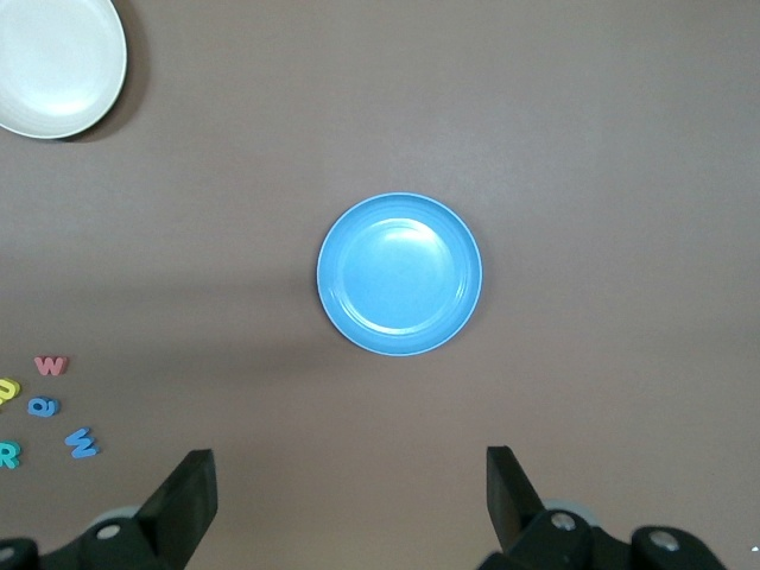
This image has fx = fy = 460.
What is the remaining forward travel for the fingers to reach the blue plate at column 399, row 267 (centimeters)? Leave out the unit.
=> 41.1
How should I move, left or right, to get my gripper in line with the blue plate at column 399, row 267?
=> right
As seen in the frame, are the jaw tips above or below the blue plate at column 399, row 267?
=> below
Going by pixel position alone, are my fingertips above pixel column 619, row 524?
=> yes
